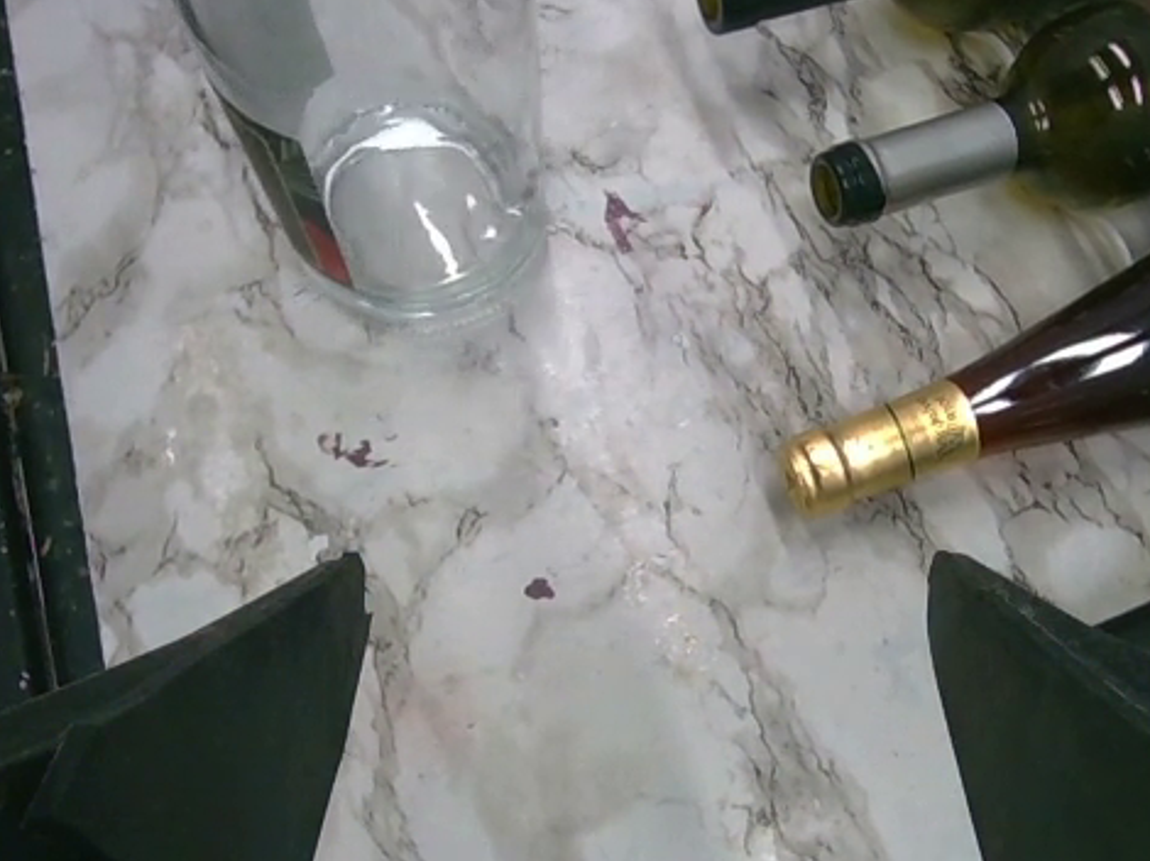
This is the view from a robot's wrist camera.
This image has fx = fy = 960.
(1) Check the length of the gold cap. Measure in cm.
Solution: 6.6
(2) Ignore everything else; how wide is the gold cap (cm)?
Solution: 2.7
